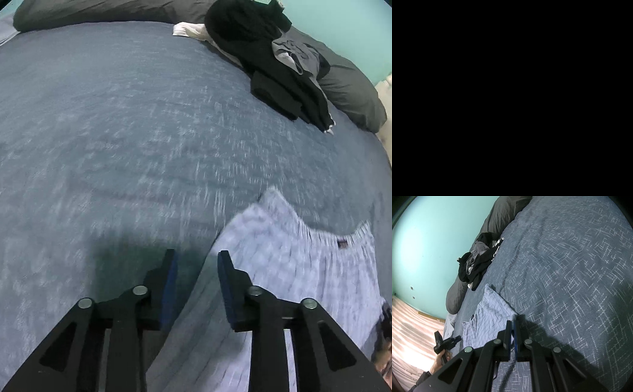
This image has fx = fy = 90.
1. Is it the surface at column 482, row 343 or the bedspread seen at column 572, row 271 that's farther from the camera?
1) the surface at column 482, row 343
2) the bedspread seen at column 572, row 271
1)
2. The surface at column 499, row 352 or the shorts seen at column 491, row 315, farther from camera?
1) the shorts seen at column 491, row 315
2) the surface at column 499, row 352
1)
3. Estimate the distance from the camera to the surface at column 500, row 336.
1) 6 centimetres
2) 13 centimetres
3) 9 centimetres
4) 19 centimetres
3)
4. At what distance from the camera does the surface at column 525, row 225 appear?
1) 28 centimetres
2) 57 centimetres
1)
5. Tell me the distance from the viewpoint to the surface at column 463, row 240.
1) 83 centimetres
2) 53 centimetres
1)
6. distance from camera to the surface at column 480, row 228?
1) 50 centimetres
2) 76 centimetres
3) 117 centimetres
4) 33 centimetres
2)
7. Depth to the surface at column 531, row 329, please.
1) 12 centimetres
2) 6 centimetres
1)
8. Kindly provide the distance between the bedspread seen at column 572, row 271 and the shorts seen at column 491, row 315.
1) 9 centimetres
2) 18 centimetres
2)
